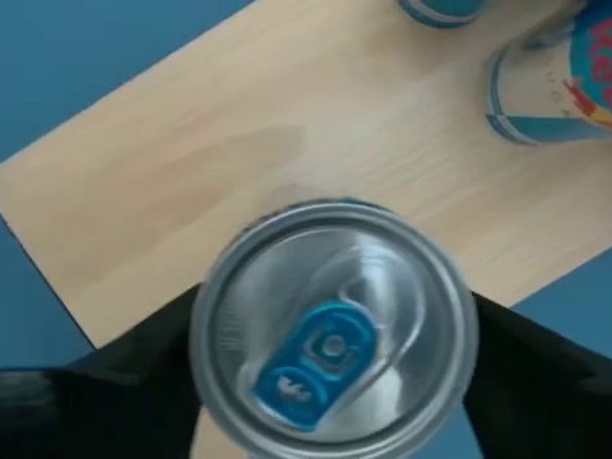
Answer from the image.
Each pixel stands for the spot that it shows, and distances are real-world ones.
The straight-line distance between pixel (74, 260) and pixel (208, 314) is 161 mm.
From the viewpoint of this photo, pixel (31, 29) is 223 mm away.
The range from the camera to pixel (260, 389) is 75 mm.
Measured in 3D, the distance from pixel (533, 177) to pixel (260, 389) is 191 mm.
